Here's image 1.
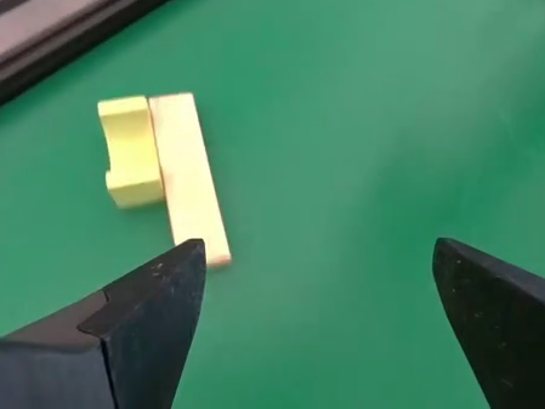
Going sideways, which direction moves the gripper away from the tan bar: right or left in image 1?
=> right
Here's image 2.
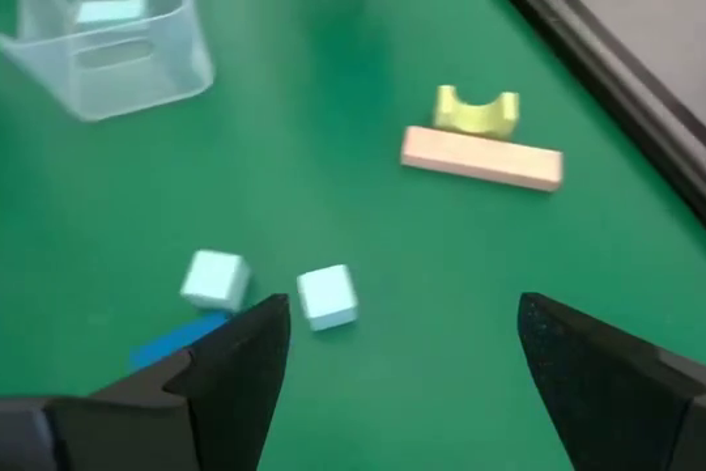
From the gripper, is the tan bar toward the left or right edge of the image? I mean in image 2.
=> right
